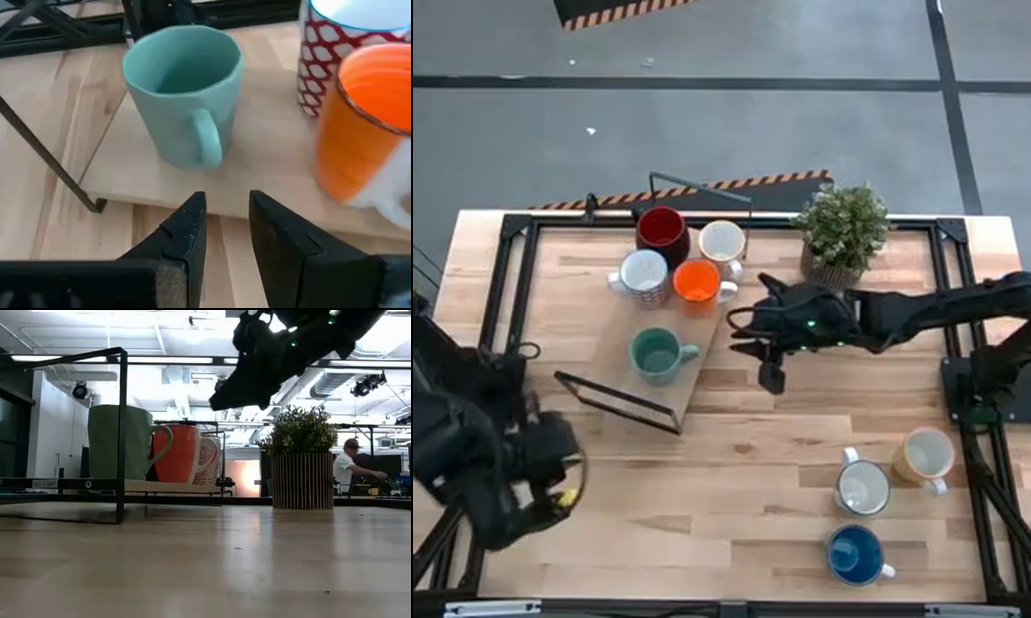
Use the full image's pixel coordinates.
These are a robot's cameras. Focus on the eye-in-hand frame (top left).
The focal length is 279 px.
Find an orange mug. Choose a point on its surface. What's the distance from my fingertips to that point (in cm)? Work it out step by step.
Where the fingertips would meet: pixel (229, 202), depth ≈ 10.9 cm
Orange mug: pixel (397, 140), depth ≈ 14.8 cm
Ahead = object depth - fingertip depth = 14.8 - 10.9 = 3.9 cm
Right of the fingertips ≈ 9.4 cm
Down from the fingertips ≈ -2.6 cm
Total distance = √(ahead² + right² + down²) = √(3.9² + 9.4² + (-2.6)²) = 10.5 cm
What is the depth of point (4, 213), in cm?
29.5
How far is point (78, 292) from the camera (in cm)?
3.6
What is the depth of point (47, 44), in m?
0.48
